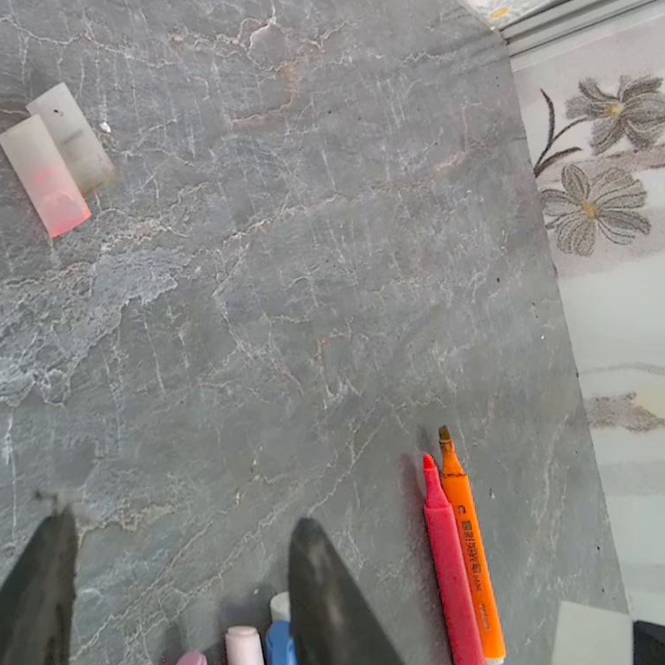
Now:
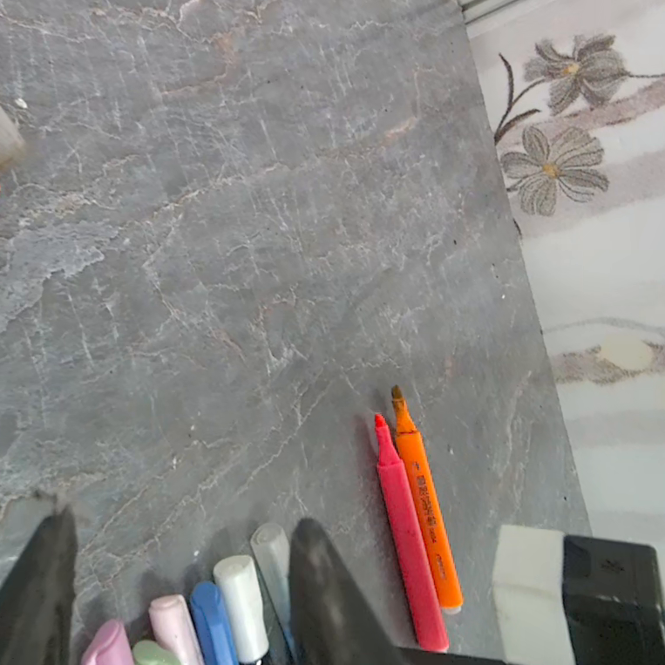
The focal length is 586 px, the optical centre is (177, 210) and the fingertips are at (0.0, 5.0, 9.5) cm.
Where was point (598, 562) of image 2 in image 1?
out of view
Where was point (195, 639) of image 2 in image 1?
out of view
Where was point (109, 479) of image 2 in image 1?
[177, 512]
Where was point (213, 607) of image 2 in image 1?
[281, 647]
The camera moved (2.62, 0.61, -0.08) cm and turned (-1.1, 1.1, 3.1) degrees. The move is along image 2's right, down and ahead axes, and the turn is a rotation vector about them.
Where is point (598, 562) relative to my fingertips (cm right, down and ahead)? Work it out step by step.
In image 1: out of view, so can't triangulate
Depth ≈ 17.7 cm
Right of the camera ≈ 12.7 cm
Down from the camera ≈ 10.0 cm
Offset = (right, down, depth) - fingertips = (12.7, 10.0, 17.7) - (0.0, 5.0, 9.5) = (12.7, 5.0, 8.2) cm
Between the fingers? no
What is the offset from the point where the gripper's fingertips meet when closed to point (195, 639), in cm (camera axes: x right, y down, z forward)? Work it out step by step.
In image 1: out of view, so can't triangulate
Depth ≈ 21.2 cm
Right of the camera ≈ 0.6 cm
Down from the camera ≈ 14.6 cm
Offset = (right, down, depth) - fingertips = (0.6, 14.6, 21.2) - (0.0, 5.0, 9.5) = (0.6, 9.6, 11.7) cm
Between the fingers? no
